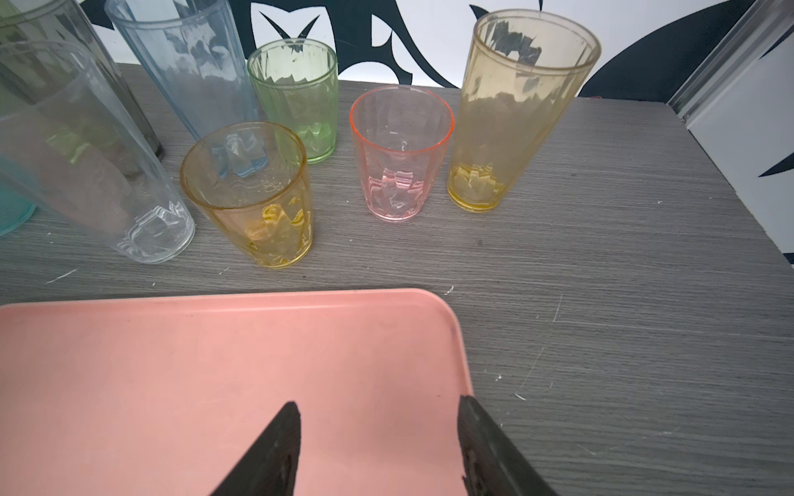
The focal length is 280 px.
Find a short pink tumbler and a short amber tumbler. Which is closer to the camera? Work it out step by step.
Short pink tumbler: pixel (390, 109), depth ≈ 25.6 cm
Short amber tumbler: pixel (260, 149), depth ≈ 23.0 cm
Comparison: 23.0 < 25.6
Closer to the camera: short amber tumbler
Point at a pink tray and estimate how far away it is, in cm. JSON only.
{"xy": [144, 388], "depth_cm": 20.0}
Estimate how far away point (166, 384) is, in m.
0.202
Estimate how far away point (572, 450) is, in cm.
18.8
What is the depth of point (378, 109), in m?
0.252
